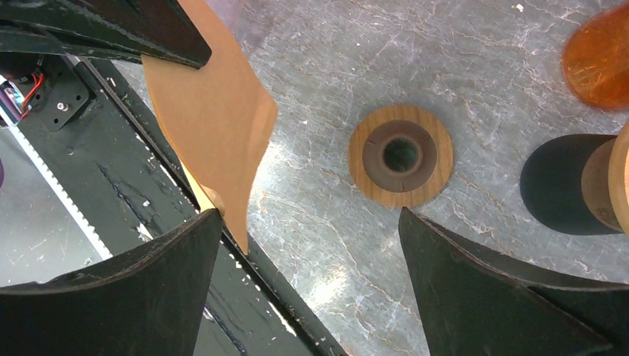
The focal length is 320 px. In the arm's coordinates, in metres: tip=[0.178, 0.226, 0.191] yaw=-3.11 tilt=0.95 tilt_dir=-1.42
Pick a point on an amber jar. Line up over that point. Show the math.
Amber jar: pixel (595, 61)
Where the gripper would land: (341, 205)
Error right in the picture ≈ 0.218 m
Error up in the picture ≈ 0.119 m
Picture right, in the arm's axes = (cos(yaw), sin(yaw)) = (cos(-3.11), sin(-3.11)) = (-1.000, -0.032)
Picture up, in the arm's axes = (-sin(yaw), cos(yaw)) = (0.032, -1.000)
Move = error right · picture right + error up · picture up = 0.218 · (-1.000, -0.032) + 0.119 · (0.032, -1.000) = (-0.214, -0.126) m
Goal = tip + move = (0.178, 0.226) + (-0.214, -0.126) = (-0.036, 0.100) m
Distance to move = √((-0.214)² + (-0.126)²) = 0.248 m
Lined up already (within 0.02 m)? 0.248 ≥ 0.02, so no
